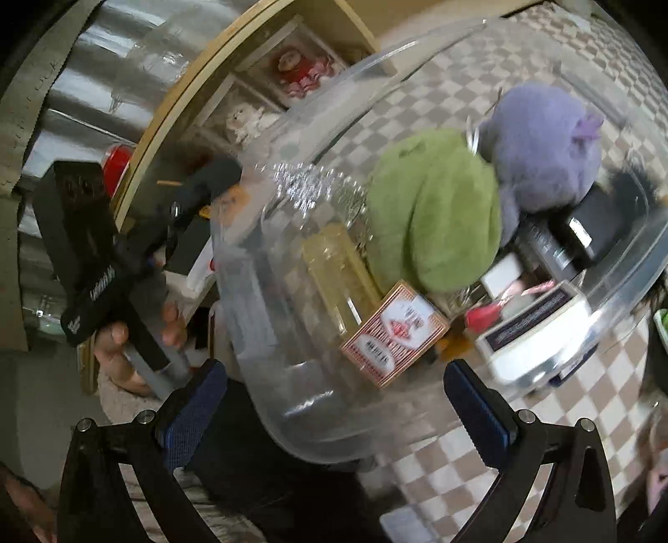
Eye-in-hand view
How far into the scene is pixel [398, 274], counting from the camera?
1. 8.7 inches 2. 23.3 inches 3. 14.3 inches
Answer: 1.
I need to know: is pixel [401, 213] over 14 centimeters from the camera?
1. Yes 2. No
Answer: 1.
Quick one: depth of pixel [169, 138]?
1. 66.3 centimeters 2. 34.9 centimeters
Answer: 2.
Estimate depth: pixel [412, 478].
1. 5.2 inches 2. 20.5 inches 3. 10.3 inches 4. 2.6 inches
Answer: 3.
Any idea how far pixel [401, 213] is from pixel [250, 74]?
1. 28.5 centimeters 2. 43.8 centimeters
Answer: 2.
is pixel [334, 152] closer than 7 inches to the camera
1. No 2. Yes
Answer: 1.
